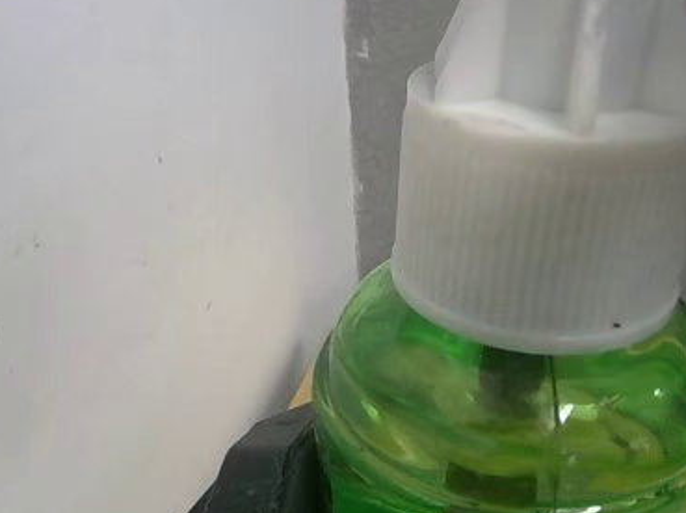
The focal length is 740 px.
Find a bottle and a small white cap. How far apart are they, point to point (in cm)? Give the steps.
Bottle: pixel (519, 409), depth ≈ 6.5 cm
Small white cap: pixel (553, 177), depth ≈ 5.7 cm
Difference across the image ≈ 1.8 cm
Depth difference = 6.5 - 5.7 = 0.8 cm
Total distance = √(difference across the image² + depth difference²) = √(1.8² + 0.8²) = 2.0 cm
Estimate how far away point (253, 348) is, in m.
0.478
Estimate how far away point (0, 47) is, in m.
0.232
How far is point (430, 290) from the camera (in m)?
0.065
